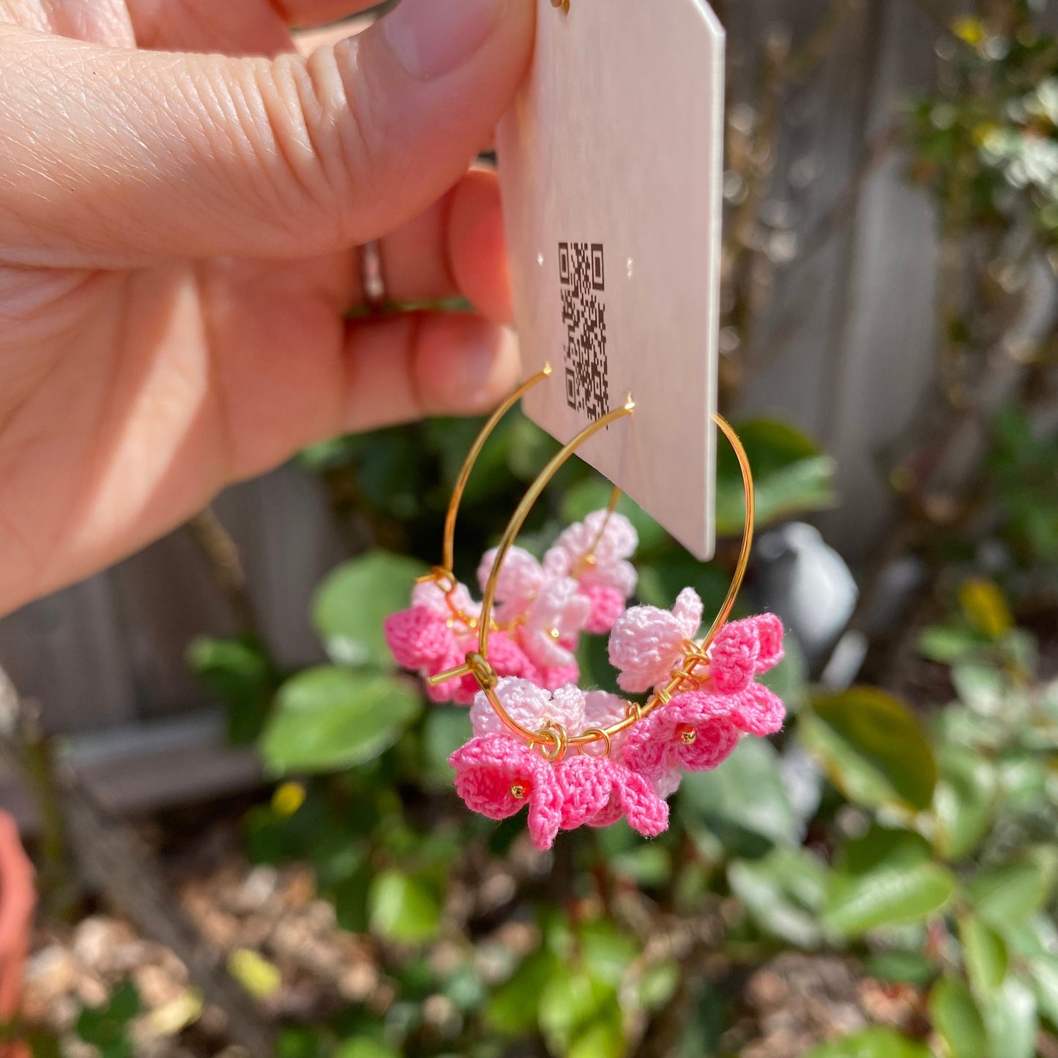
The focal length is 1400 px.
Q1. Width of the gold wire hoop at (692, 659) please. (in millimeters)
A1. 37

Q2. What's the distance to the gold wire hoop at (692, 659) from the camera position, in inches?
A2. 5

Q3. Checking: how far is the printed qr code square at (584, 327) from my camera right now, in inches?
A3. 6

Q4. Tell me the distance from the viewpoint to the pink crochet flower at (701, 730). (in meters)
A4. 0.13

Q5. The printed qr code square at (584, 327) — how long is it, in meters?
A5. 0.02

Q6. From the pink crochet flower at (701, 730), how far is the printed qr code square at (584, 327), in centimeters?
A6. 4

